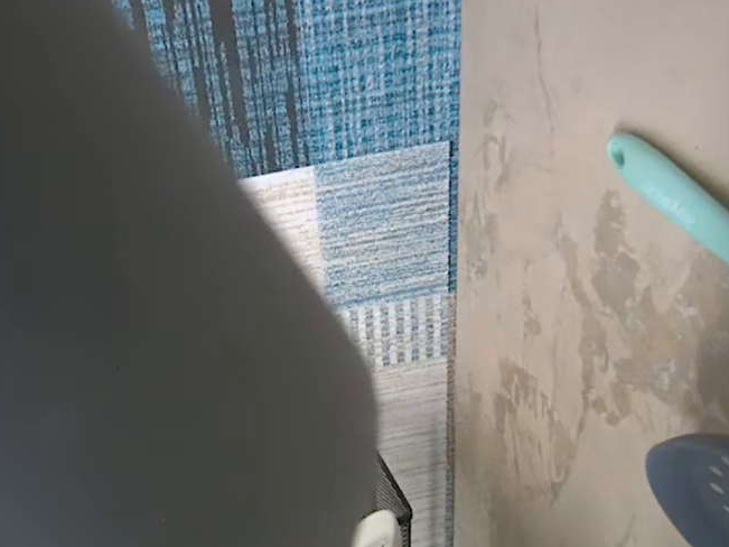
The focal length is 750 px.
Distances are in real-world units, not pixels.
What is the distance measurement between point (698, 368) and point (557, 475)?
18.0 cm

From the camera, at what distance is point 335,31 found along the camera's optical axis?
0.554 meters

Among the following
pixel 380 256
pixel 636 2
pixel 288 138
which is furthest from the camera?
pixel 380 256

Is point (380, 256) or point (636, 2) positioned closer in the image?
point (636, 2)

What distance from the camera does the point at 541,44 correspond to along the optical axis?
44.8cm

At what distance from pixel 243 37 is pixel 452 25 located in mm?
157

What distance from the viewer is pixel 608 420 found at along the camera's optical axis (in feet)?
1.482

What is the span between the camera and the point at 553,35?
43.4 centimetres

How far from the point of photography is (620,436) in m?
0.442

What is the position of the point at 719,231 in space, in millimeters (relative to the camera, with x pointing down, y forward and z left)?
(-15, 326, -141)

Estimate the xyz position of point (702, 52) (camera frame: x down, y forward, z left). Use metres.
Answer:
(-0.084, 0.334, -0.137)

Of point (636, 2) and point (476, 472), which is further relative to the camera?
point (476, 472)

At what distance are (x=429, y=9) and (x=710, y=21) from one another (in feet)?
0.895

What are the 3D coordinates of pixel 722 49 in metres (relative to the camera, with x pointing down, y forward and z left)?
(-0.082, 0.323, -0.139)

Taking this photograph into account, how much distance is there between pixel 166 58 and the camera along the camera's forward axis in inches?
20.71

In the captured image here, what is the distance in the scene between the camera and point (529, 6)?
45.4cm

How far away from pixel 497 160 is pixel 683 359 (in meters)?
0.190

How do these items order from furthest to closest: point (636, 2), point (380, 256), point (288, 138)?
1. point (380, 256)
2. point (288, 138)
3. point (636, 2)

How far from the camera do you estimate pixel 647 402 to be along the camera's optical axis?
1.355ft

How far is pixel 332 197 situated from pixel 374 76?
3.70 inches

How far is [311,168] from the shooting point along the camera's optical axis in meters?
0.597

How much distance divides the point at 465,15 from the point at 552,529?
13.34 inches
